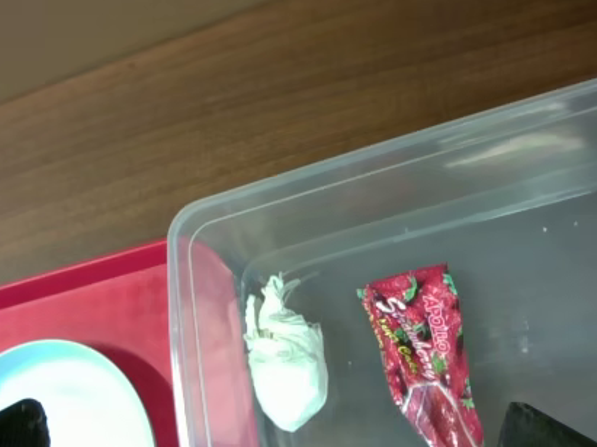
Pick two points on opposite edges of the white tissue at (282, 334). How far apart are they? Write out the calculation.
Physical size ≈ 9.1 cm
Edges: (272, 276), (299, 427)
Size in the image = sqrt((299 - 272)^2 + (427 - 276)^2) = 153 px
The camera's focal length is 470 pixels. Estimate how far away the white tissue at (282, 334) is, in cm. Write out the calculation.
Depth = focal length * physical size / size in the image = 470 * 9.1 / 153 = 28.0 cm
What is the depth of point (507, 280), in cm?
28.6
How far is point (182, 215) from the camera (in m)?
0.243
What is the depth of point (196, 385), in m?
0.213
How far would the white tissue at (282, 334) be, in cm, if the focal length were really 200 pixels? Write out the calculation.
Depth = focal length * physical size / size in the image = 200 * 9.1 / 153 = 11.9 cm
